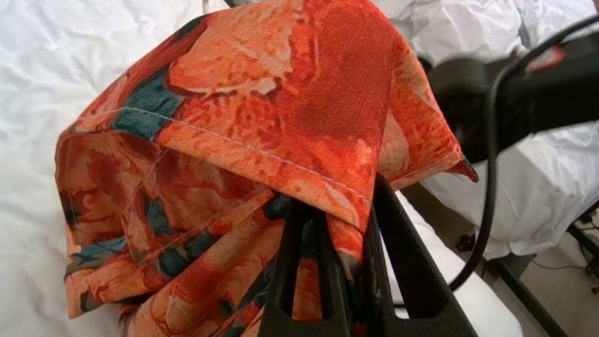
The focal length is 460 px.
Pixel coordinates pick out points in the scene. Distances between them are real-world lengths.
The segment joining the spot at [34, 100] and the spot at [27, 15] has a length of 0.146 m.
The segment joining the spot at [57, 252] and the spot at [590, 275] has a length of 1.790 m.
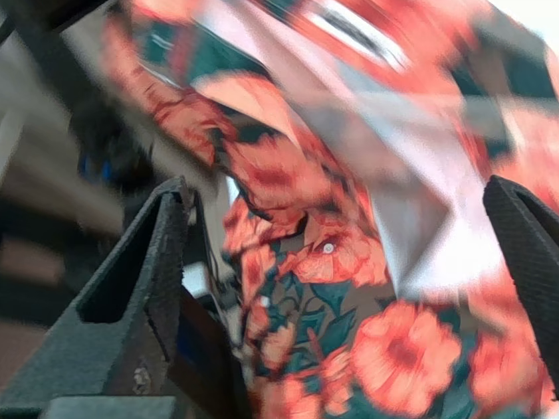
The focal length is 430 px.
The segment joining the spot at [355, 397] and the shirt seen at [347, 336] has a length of 0.062 m.
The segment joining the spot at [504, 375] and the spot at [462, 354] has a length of 0.038 m.
